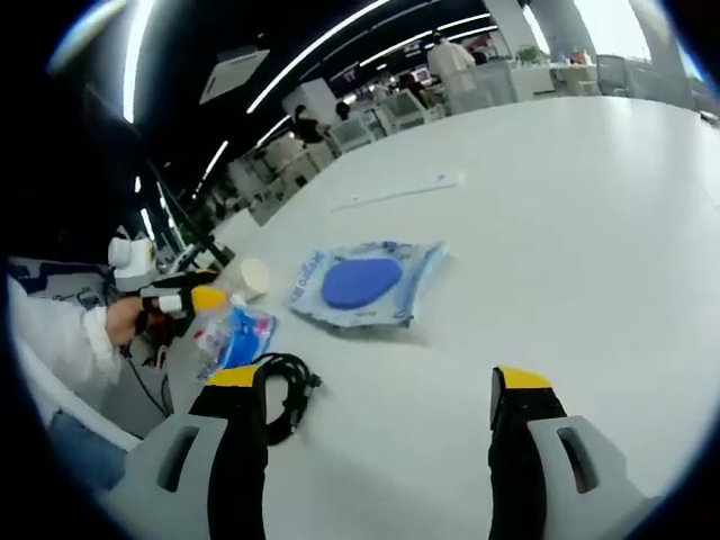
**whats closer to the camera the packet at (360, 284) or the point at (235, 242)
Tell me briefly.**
The packet at (360, 284), it seems.

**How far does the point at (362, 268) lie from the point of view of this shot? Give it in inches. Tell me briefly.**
The point at (362, 268) sits about 11.2 in away.

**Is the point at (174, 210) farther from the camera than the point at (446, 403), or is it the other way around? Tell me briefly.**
The point at (174, 210) lies farther out.

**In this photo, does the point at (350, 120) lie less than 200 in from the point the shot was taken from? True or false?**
True

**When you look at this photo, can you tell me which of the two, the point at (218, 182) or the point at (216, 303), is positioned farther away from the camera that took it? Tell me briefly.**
The point at (218, 182) is the farther one.

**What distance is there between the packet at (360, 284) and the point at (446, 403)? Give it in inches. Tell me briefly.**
I get 6.2 in.

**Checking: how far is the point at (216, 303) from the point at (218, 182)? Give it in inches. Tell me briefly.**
They're about 219.3 in apart.

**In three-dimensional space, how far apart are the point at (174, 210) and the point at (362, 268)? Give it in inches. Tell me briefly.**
Roughly 32.1 in in a straight line.

